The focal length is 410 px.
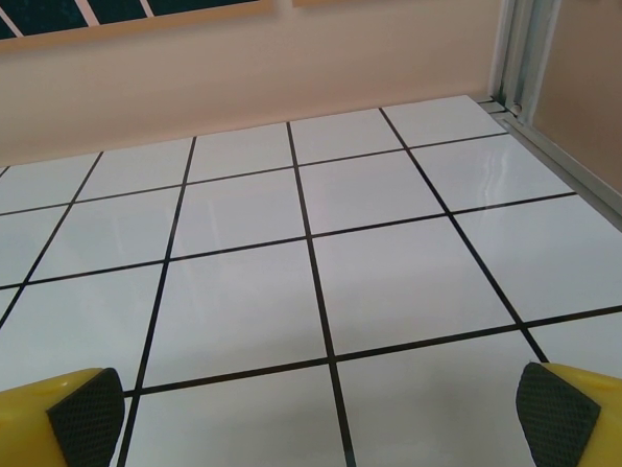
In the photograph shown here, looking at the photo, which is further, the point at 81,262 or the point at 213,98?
the point at 213,98

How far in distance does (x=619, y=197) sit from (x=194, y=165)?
0.345 metres

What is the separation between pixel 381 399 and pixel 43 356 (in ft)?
0.624

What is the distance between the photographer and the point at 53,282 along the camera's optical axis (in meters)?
0.282

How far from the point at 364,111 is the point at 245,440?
35.4 cm

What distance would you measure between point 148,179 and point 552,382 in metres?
0.367

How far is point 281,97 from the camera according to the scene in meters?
0.457

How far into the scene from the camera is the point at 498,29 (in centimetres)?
44.4

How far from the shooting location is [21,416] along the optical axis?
0.229 ft

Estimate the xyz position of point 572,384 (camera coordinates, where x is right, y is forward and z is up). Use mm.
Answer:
(49, 76, -28)

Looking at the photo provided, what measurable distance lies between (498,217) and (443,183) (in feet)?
0.182

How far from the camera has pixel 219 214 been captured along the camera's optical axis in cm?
32.2

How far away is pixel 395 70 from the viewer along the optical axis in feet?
1.492

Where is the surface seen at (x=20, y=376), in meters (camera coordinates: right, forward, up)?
(-0.159, 0.224, -0.078)

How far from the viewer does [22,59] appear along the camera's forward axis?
40.4 centimetres

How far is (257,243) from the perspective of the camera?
11.41 inches

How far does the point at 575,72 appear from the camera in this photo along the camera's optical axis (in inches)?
15.01

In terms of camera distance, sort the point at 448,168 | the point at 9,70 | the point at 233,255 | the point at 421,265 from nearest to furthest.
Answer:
1. the point at 421,265
2. the point at 233,255
3. the point at 448,168
4. the point at 9,70

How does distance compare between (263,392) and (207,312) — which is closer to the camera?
(263,392)

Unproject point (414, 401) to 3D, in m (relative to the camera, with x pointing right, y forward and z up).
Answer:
(0.048, 0.189, -0.077)

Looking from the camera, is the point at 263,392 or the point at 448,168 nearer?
the point at 263,392

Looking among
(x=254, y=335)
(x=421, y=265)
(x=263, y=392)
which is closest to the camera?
(x=263, y=392)

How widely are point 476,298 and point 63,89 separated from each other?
442mm
